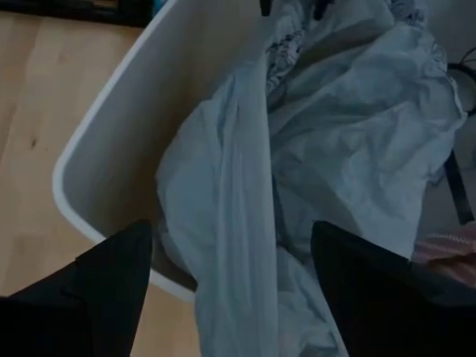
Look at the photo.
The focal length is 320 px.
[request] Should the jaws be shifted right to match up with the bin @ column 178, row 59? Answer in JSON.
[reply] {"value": false}
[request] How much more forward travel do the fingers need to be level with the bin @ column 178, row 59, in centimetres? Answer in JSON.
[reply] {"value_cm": 16.8}
